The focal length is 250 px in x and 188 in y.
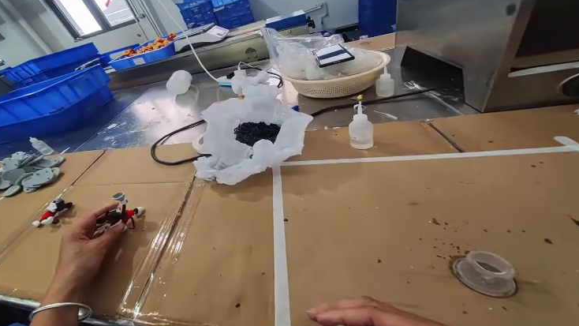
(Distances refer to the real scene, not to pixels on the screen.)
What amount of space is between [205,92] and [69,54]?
138.0cm

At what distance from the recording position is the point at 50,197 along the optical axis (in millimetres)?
475

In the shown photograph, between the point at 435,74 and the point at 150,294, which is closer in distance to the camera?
the point at 150,294

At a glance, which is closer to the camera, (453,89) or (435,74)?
(453,89)

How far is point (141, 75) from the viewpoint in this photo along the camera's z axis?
1.224 metres

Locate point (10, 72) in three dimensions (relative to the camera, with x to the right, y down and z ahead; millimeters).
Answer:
(-1792, -747, 1060)

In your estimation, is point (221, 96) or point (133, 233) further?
point (221, 96)

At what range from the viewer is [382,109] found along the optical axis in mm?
611

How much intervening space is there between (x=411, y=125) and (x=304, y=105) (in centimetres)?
24.3

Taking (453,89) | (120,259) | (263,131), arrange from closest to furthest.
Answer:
(120,259), (263,131), (453,89)

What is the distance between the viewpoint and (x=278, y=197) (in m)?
0.425

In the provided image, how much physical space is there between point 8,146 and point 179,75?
89.8cm

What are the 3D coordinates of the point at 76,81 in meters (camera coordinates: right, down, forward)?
(-0.783, -0.391, 0.696)

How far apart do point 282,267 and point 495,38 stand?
21.31 inches

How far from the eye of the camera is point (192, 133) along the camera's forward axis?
62.3 centimetres

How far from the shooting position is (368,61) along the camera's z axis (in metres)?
0.628

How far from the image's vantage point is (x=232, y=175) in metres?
0.413

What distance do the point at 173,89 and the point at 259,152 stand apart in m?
0.709

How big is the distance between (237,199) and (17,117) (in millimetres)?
953

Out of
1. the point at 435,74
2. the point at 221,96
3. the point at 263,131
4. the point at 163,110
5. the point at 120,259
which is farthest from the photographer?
the point at 221,96

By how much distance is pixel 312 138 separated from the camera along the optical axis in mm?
531

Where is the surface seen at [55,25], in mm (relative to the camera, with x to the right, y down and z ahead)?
(-2974, -2344, 2138)

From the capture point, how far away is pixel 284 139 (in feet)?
1.529
